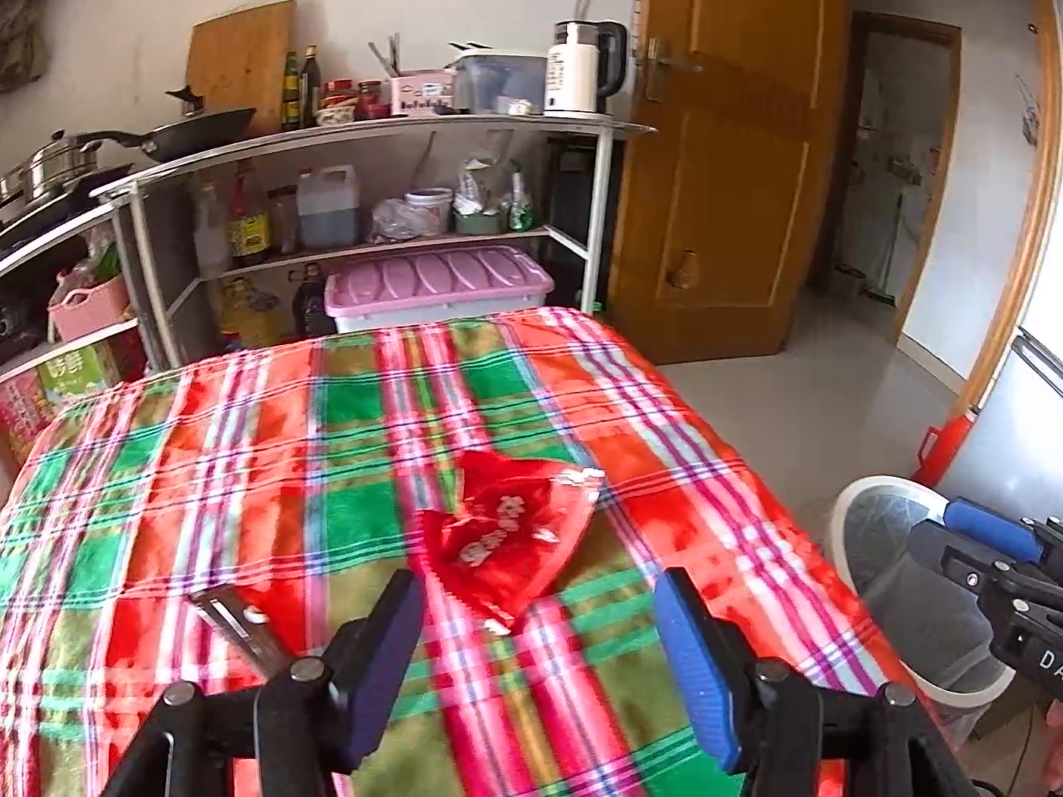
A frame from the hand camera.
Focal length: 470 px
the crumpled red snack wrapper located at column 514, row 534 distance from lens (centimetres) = 23
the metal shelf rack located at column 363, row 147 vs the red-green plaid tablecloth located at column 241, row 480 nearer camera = red-green plaid tablecloth
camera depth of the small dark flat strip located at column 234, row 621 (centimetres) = 16
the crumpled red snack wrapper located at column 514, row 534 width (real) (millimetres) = 60
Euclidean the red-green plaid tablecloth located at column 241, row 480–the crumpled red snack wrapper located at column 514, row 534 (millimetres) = 172
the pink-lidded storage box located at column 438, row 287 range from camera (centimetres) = 100
